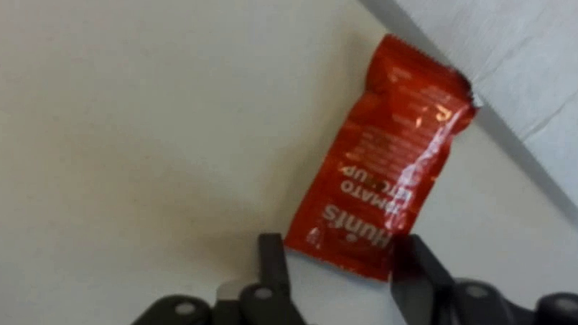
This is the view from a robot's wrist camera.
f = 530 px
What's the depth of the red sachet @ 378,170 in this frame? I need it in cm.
Somewhere near 15.8 cm.

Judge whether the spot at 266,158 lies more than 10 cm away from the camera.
Yes

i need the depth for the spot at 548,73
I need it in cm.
I'd estimate 16.9 cm.

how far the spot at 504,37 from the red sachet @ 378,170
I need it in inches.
About 2.1 in.

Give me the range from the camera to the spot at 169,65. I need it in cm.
15.3 cm or so.

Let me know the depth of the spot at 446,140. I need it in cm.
About 16.0 cm from the camera.

